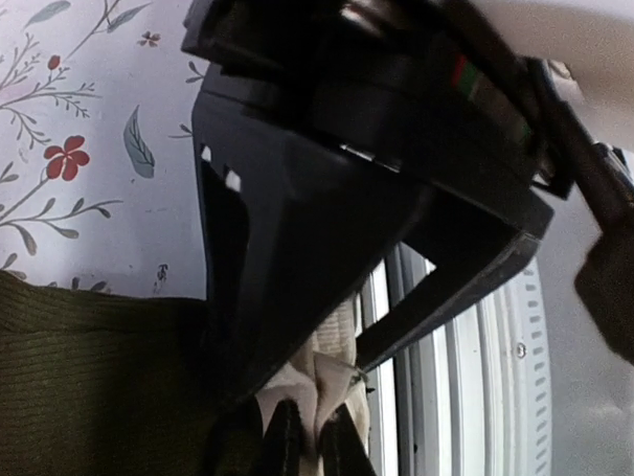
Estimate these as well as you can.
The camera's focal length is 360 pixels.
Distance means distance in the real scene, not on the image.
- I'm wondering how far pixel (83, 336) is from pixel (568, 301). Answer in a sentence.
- The estimated distance from pixel (83, 336) to pixel (568, 301) is 33 centimetres.
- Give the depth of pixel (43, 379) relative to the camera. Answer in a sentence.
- The scene depth at pixel (43, 379) is 7 centimetres.
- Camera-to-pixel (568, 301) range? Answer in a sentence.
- The camera sees pixel (568, 301) at a depth of 25 centimetres.
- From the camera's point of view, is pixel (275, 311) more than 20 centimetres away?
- No
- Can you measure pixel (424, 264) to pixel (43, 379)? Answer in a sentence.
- The actual distance between pixel (424, 264) and pixel (43, 379) is close to 17 centimetres.
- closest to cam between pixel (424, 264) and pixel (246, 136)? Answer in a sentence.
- In this photo, of pixel (424, 264) and pixel (246, 136), the one closer to the camera is pixel (246, 136).
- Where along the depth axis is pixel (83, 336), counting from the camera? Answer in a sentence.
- Looking through the camera, pixel (83, 336) is about 8 centimetres away.
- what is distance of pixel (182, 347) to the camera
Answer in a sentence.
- From where the picture was taken, pixel (182, 347) is about 10 centimetres away.
